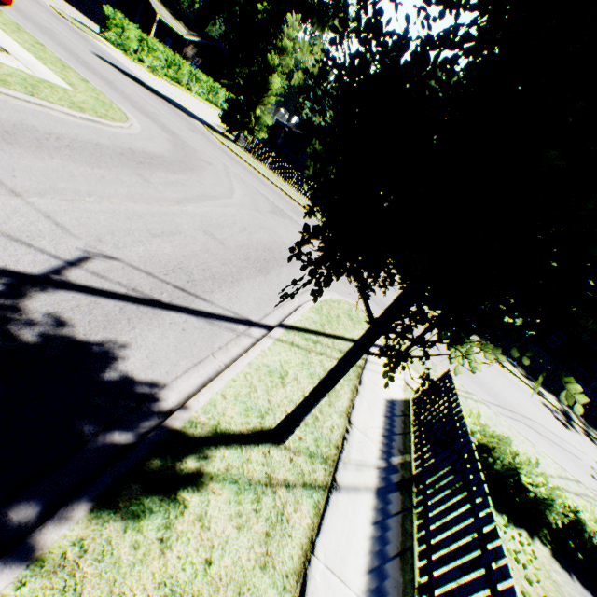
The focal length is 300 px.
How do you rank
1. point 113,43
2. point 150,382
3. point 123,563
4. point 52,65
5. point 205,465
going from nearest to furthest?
point 123,563 → point 205,465 → point 150,382 → point 52,65 → point 113,43

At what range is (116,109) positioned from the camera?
1146 centimetres

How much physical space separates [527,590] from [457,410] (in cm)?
279

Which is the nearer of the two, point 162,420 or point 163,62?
point 162,420

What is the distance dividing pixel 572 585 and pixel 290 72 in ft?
311

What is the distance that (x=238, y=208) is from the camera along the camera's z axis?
36.8 ft

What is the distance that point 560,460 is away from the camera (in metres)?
10.7

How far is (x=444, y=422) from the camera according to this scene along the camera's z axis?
5.53 metres

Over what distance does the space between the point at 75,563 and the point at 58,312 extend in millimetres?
2701

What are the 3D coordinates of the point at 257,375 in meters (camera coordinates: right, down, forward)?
(-0.65, 1.22, 4.75)

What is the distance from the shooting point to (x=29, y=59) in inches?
396

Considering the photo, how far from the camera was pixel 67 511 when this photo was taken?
7.62 feet

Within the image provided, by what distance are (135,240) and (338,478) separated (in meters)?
5.46

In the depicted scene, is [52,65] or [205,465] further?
[52,65]

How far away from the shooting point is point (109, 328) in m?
3.94

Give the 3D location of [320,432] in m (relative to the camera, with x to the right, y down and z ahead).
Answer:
(0.34, 2.06, 4.59)

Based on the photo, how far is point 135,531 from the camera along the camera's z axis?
2469 millimetres

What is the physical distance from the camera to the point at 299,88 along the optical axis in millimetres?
1752

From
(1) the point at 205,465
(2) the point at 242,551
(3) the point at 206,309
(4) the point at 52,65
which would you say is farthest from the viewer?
(4) the point at 52,65

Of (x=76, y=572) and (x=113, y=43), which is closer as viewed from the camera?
(x=76, y=572)

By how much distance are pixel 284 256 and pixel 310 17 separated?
177 ft

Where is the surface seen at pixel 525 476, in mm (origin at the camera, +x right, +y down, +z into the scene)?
(4904, 3837, 6445)

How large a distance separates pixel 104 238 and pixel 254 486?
4.75 metres
